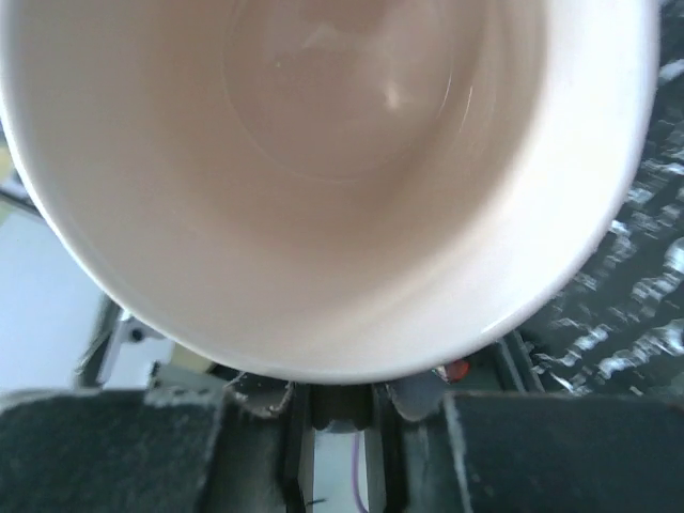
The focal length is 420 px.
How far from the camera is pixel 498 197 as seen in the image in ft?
0.31

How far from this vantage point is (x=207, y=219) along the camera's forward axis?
9.7 cm

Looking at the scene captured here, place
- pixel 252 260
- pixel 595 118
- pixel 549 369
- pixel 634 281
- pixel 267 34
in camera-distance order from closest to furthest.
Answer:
1. pixel 595 118
2. pixel 252 260
3. pixel 267 34
4. pixel 634 281
5. pixel 549 369

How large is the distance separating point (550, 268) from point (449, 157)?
5.4 centimetres

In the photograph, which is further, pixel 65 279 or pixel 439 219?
pixel 65 279

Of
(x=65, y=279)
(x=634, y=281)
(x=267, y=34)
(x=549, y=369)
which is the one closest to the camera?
(x=267, y=34)

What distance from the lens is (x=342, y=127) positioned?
0.13 m

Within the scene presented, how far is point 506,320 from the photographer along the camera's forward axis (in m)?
0.07

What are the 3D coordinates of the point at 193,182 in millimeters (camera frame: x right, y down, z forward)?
(-36, -19, 99)

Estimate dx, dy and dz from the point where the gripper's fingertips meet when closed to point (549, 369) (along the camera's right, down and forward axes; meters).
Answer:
(0.218, 0.096, 0.293)

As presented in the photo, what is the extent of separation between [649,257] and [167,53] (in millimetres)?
464

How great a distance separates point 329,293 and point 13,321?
7.761 feet

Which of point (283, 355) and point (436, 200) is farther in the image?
point (436, 200)

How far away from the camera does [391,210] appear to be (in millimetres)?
119

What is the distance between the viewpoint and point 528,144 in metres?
0.09

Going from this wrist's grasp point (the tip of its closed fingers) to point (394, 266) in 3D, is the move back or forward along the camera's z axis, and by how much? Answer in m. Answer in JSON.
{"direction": "back", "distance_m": 0.046}

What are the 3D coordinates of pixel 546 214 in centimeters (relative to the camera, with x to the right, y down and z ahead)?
(3.7, -0.9, 7.8)

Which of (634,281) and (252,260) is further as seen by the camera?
(634,281)

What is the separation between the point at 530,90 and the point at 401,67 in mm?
49

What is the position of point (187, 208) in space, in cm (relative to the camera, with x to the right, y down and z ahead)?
(-3.5, -1.2, 9.3)

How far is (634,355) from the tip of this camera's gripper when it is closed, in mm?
362

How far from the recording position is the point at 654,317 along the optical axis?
382mm

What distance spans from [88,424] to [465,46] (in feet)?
0.40

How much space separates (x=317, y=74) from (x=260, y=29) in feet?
0.07

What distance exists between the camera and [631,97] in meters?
0.06

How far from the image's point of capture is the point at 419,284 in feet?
0.31

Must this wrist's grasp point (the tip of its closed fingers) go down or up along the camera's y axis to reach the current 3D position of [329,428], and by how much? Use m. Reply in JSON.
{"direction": "down", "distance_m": 0.020}
